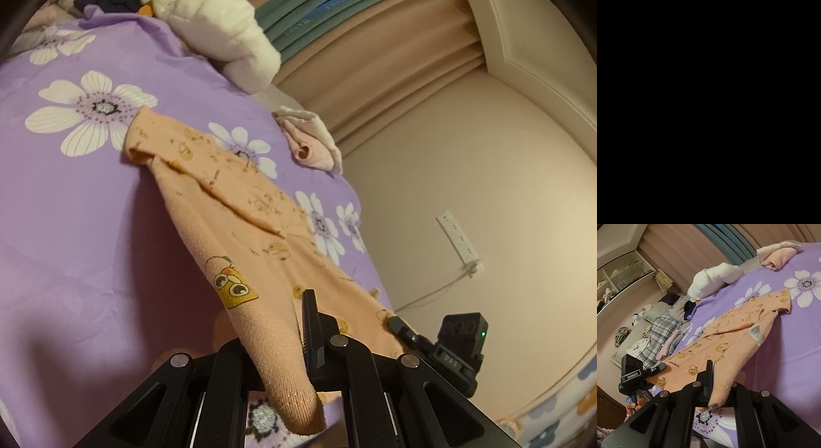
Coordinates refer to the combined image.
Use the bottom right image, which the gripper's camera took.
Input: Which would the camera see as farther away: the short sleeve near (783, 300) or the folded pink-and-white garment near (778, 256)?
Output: the folded pink-and-white garment
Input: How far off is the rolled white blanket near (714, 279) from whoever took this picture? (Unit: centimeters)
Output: approx. 64.3 centimeters
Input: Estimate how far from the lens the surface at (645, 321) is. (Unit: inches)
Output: approx. 52.9 inches
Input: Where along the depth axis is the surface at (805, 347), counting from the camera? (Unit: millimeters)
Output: approx. 146 millimeters
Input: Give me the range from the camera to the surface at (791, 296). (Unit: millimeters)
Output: approx. 264 millimeters
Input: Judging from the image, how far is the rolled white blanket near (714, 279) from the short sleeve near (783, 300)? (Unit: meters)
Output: approx. 0.507 meters
